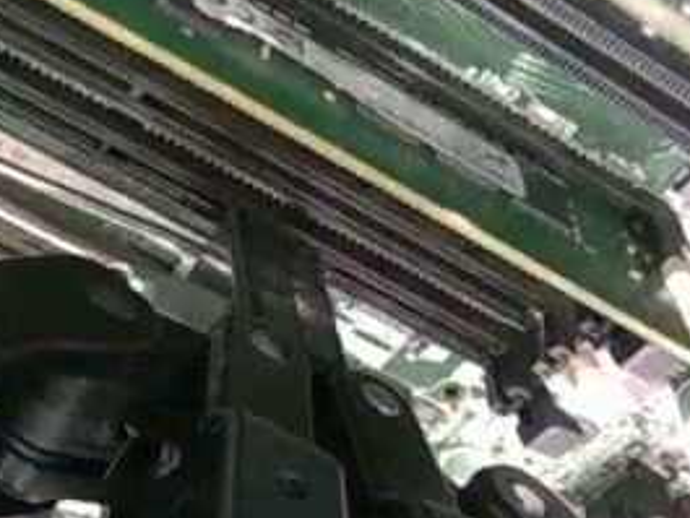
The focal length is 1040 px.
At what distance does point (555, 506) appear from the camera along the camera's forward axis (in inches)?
5.04

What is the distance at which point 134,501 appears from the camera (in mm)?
108

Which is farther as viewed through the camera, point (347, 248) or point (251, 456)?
point (347, 248)

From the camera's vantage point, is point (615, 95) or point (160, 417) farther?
point (615, 95)

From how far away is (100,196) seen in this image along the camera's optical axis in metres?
0.159

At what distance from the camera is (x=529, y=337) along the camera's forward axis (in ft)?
0.549

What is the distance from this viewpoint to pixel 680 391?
7.14 inches

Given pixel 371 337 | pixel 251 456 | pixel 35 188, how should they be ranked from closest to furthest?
pixel 251 456 < pixel 35 188 < pixel 371 337

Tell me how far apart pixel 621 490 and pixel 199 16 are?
0.404 feet

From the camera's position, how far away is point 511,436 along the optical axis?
189mm

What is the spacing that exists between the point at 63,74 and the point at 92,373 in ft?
0.174

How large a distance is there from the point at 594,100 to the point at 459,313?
0.127ft

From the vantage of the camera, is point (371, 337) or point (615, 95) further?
point (371, 337)

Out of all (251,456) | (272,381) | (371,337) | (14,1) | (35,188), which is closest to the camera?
(251,456)

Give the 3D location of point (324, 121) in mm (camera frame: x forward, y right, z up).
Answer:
(119, -3, 16)

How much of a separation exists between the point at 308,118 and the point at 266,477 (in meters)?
0.044

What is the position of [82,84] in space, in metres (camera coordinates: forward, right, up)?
(0.145, -0.037, 0.025)

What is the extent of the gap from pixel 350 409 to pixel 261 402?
1.7 centimetres

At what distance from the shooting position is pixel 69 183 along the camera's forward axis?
0.516 ft

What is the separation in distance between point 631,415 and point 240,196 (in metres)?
0.080

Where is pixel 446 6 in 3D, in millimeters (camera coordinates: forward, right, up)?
(142, 13, 33)

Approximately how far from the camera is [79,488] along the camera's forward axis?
0.112 meters

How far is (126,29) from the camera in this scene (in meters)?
0.108
